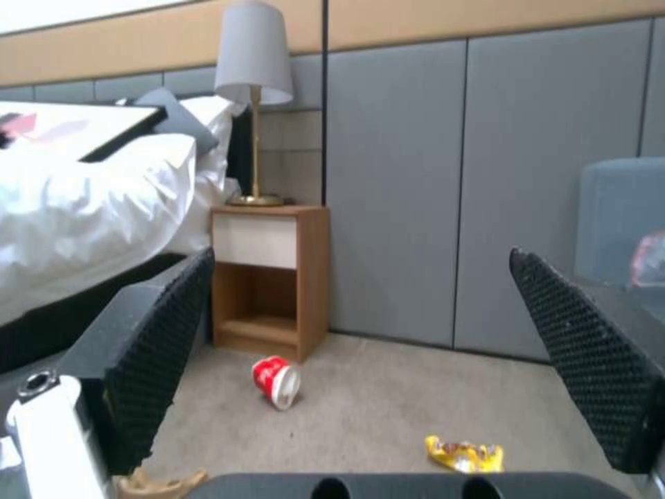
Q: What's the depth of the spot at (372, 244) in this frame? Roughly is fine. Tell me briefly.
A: 59 inches from the camera.
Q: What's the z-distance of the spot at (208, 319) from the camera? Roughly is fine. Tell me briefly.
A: The camera is 56 inches from the spot at (208, 319).
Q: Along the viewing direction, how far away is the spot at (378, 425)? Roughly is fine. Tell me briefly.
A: Looks like 38 inches.
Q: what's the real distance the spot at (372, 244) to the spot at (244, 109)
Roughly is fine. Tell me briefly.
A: About 30 inches.
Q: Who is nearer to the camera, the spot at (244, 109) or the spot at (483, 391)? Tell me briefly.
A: The spot at (483, 391) is closer to the camera.
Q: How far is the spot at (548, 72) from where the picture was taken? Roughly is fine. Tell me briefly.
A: 46 inches from the camera.
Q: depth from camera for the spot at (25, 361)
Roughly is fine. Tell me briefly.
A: It's roughly 31 inches from the lens.
